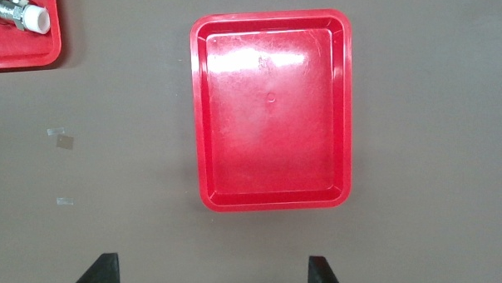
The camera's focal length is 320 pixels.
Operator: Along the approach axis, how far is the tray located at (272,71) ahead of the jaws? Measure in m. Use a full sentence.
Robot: The gripper's remaining advance to be level with the tray located at (272,71) is 0.409m.
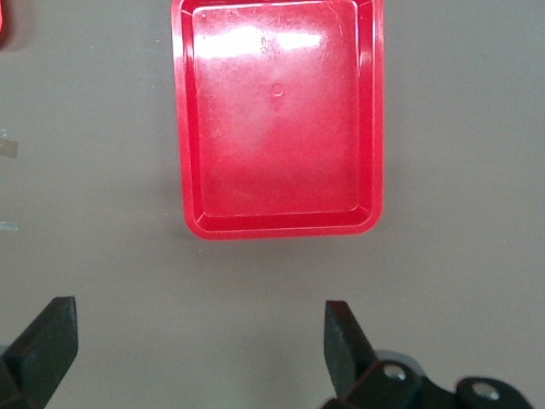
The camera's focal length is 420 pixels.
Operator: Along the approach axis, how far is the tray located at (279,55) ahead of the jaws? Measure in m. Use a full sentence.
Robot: The gripper's remaining advance to be level with the tray located at (279,55) is 0.408m.
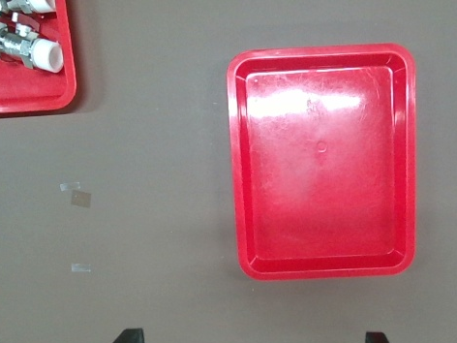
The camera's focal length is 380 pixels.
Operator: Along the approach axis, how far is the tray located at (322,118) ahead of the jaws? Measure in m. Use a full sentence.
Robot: The gripper's remaining advance to be level with the tray located at (322,118) is 0.408m.
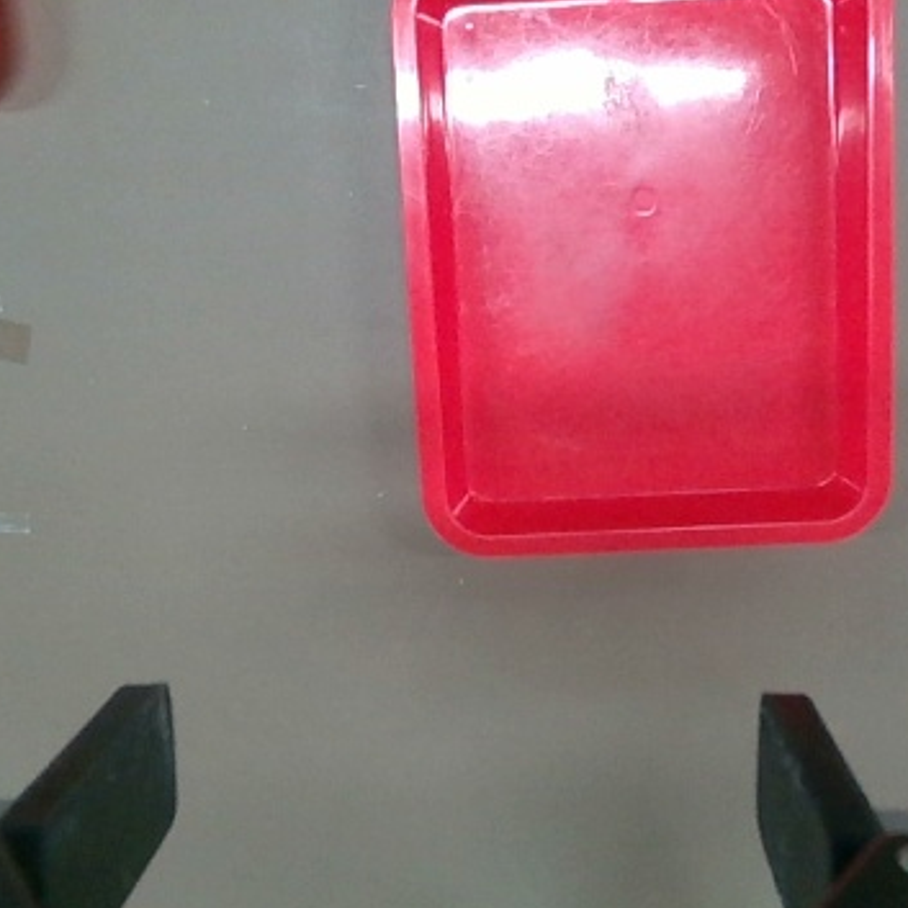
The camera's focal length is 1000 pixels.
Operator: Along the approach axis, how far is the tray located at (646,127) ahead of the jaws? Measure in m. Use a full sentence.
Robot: The gripper's remaining advance to be level with the tray located at (646,127) is 0.408m.
